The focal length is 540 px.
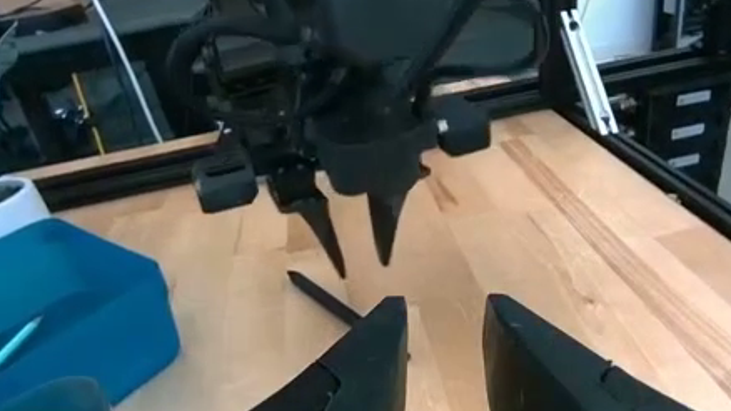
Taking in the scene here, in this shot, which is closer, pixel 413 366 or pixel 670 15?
pixel 413 366

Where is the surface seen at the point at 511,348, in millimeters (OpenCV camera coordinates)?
(23, 22, 82)

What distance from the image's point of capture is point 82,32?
0.940 meters

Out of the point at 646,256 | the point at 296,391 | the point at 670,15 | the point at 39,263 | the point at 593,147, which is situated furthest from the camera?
the point at 670,15

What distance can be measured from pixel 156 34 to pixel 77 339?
72.5 centimetres

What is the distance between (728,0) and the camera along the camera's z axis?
0.639 metres

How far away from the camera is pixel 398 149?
27.4 centimetres

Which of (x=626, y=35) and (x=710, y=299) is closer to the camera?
(x=710, y=299)

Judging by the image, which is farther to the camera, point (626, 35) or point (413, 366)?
point (626, 35)

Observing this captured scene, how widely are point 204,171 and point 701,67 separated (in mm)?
630

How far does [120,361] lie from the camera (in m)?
0.342

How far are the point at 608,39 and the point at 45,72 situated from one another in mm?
3098

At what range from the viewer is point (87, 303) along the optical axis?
45.5 cm

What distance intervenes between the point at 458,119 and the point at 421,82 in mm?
75

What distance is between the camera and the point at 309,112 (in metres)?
0.292

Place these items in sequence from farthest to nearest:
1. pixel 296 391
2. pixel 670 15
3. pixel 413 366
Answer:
1. pixel 670 15
2. pixel 413 366
3. pixel 296 391

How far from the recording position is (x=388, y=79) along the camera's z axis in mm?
273

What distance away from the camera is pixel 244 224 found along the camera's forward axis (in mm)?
537

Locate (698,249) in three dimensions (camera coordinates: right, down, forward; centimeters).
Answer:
(24.1, 3.2, 37.4)

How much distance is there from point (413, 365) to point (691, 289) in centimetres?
19.0

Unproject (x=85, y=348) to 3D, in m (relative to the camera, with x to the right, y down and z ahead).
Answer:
(-0.163, 0.084, 0.321)

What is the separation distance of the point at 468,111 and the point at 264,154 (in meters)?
0.131

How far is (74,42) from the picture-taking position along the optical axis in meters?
0.912
